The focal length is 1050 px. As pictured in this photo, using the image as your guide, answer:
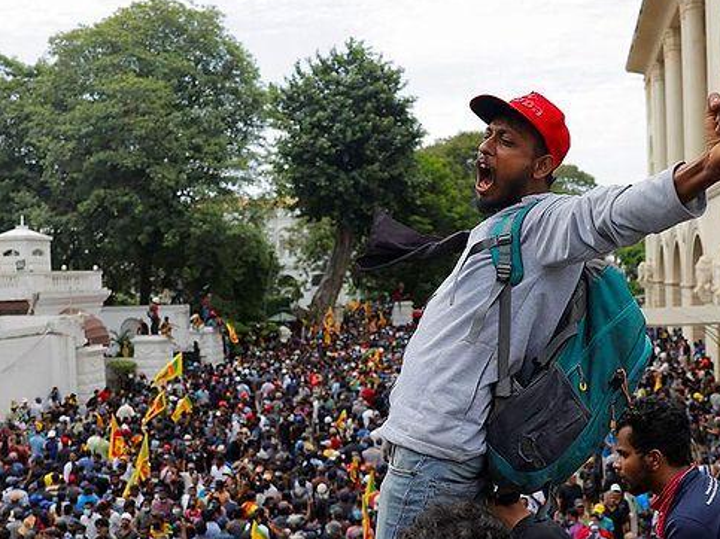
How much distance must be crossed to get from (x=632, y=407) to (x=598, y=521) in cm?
742

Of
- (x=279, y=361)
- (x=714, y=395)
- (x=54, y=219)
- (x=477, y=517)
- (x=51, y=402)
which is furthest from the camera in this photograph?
(x=54, y=219)

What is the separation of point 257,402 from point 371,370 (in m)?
3.95

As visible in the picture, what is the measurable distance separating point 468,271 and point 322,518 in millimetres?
10242

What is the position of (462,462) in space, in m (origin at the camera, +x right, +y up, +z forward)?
(0.26, -0.49, 2.66)

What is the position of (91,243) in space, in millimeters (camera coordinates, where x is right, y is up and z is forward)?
(-9758, 948, 38266)

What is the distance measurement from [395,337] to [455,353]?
3485 centimetres

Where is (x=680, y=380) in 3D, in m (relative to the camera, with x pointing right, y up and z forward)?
(7.40, -2.57, 24.36)

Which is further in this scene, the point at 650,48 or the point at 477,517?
the point at 650,48

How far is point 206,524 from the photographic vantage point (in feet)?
35.5

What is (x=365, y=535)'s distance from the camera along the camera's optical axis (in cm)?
959

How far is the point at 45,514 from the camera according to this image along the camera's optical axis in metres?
11.5

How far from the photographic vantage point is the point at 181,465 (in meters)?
15.2

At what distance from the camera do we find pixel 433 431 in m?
2.66

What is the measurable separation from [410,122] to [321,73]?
395 centimetres

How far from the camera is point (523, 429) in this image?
2608 mm

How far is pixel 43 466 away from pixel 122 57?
87.2 ft

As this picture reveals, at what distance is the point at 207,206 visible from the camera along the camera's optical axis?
36600 mm

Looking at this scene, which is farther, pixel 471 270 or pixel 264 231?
pixel 264 231

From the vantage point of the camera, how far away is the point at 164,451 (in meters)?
16.0

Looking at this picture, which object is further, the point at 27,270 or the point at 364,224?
the point at 364,224

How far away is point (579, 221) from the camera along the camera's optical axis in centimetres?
251

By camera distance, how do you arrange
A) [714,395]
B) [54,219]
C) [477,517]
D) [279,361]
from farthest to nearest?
[54,219]
[279,361]
[714,395]
[477,517]
